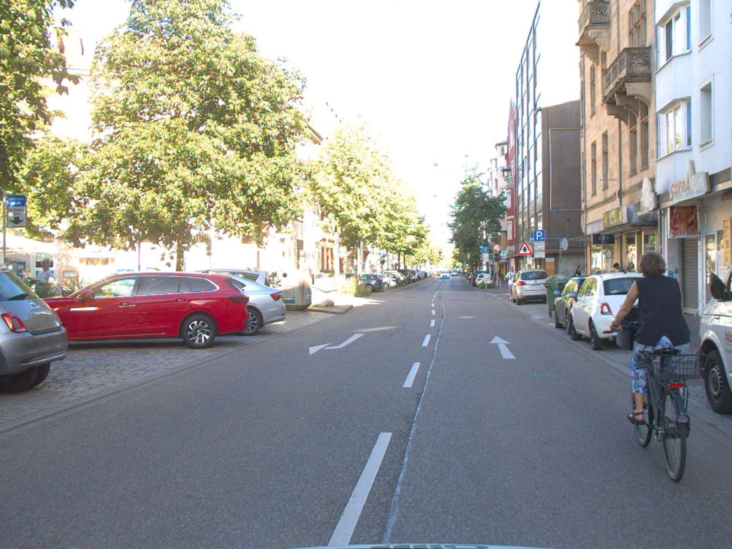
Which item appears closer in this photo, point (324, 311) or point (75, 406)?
point (75, 406)

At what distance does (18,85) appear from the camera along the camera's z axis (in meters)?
11.2

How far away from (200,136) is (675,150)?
14.9 m

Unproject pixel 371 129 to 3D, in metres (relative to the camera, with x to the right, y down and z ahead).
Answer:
(0.45, -11.43, 61.17)

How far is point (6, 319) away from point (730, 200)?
17599mm

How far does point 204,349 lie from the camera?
14804mm

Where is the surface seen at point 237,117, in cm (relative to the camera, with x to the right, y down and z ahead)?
(-422, -491, 2440)

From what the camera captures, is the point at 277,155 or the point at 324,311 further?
the point at 324,311

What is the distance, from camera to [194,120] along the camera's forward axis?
26.5m

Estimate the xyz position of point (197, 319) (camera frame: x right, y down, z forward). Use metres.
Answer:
(-3.36, 0.85, 14.89)

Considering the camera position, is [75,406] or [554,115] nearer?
[75,406]

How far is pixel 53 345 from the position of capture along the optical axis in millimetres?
9385

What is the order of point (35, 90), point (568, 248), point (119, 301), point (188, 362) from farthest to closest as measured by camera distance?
point (568, 248), point (119, 301), point (188, 362), point (35, 90)

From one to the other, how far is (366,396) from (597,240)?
2530cm

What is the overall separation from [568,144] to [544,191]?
4.11 metres

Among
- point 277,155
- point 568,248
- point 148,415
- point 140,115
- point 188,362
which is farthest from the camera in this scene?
point 568,248

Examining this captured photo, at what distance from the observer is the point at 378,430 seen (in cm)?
719

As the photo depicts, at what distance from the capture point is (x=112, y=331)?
14458 millimetres

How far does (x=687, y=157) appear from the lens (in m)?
21.9

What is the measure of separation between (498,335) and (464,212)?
2146 inches

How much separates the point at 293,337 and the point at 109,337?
15.7 ft

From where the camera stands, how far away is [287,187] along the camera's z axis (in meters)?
25.4

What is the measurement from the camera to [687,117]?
22179 millimetres
